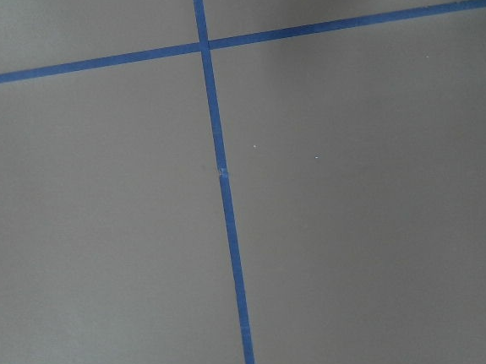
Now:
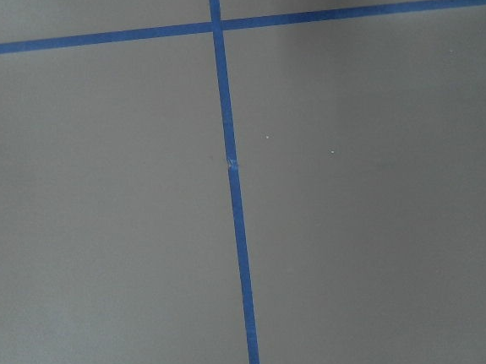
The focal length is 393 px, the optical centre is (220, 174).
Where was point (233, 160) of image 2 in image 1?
[224, 168]
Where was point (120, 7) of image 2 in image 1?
[116, 33]
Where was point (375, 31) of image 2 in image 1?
[353, 42]
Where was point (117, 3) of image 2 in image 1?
[113, 30]
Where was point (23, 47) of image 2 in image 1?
[30, 74]
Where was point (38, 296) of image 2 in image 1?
[50, 299]
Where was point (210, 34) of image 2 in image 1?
[199, 53]
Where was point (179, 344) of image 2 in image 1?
[180, 341]
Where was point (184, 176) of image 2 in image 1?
[179, 186]
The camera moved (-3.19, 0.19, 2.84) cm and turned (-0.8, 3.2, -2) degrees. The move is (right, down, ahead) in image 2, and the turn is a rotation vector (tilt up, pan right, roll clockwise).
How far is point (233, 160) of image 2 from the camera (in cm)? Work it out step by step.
Same point in image 1: (224, 168)
Lens distortion: small
Corrected for the turn = (224, 168) rotated by (0.8, -3.2, 2) degrees = (202, 162)
Shift in x = 202 - 233 = -31 px
Pixels from centre = 202 - 220 = -18 px
Depth = (focal length * move right - pixels from centre * move ahead) / shift = (393 * (-3.19) - (-18) * 2.84) / (-31) = (-1253.67 - (-51.12)) / (-31) = -1202.55 / (-31) = 38.8 cm
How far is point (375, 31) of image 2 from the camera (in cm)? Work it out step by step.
Same point in image 1: (353, 42)
Lens distortion: small
Corrected for the turn = (353, 42) rotated by (0.8, -3.2, 2) degrees = (334, 43)
Shift in x = 334 - 375 = -41 px
Pixels from centre = 334 - 220 = 114 px
Depth = (focal length * move right - pixels from centre * move ahead) / shift = (393 * (-3.19) - 114 * 2.84) / (-41) = (-1253.67 - 323.76) / (-41) = -1577.43 / (-41) = 38.5 cm
